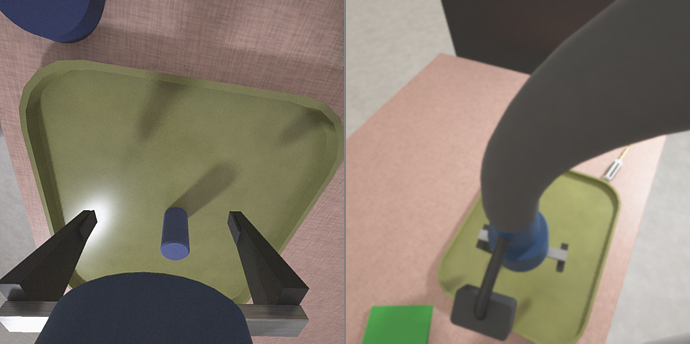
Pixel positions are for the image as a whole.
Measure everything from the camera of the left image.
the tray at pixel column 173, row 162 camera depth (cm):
16.0
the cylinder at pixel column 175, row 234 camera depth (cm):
14.9
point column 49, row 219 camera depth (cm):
18.2
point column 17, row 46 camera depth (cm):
12.4
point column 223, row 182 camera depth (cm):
16.8
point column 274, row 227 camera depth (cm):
19.4
